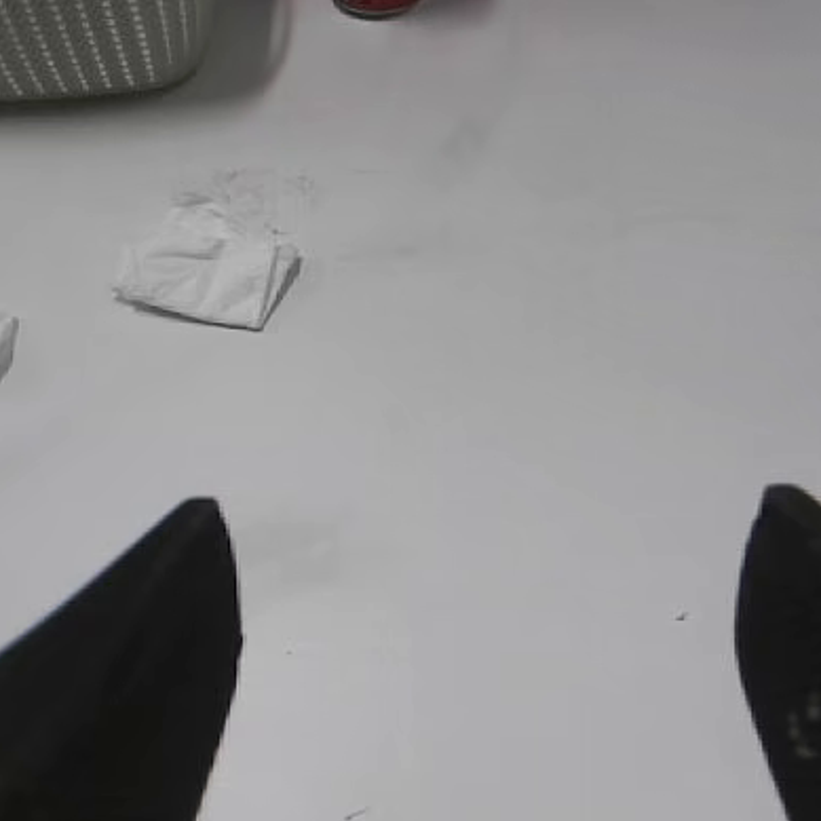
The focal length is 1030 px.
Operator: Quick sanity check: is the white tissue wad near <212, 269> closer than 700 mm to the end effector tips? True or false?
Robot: True.
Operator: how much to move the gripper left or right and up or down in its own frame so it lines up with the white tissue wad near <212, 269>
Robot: Left by 110 mm, down by 67 mm.
